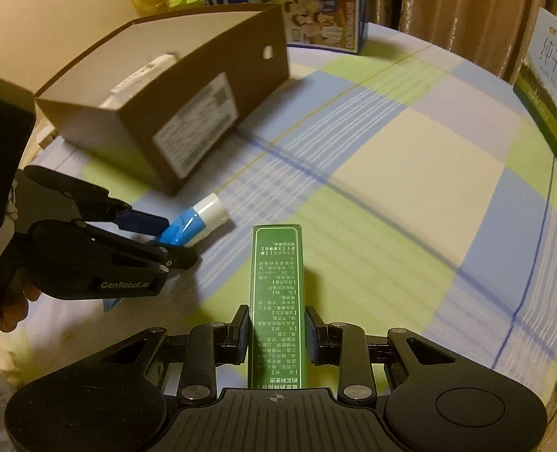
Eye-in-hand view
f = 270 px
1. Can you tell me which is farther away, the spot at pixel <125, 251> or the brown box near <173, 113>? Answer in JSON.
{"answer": "brown box near <173, 113>"}
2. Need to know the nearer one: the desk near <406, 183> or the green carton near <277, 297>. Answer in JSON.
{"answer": "green carton"}
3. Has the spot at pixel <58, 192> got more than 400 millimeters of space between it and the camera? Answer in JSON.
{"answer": false}
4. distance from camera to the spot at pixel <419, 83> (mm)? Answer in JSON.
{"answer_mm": 334}
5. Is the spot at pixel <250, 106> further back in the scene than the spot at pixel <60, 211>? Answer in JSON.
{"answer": true}
